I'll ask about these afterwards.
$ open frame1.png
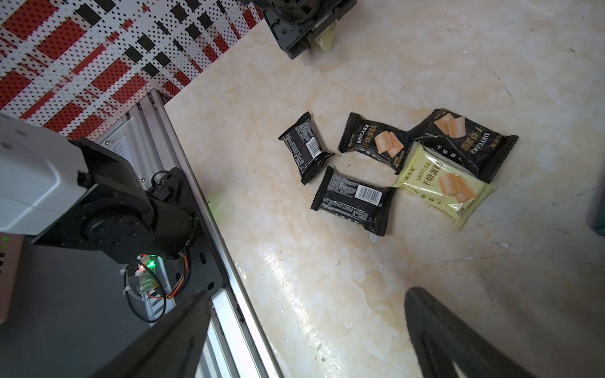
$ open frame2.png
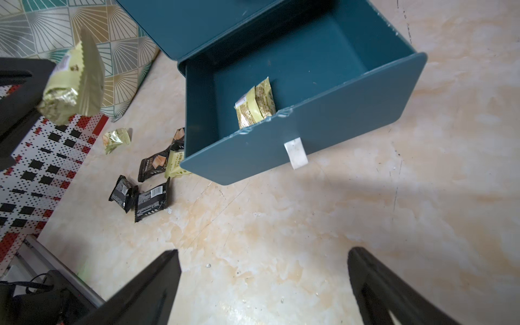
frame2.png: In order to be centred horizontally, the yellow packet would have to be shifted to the right.
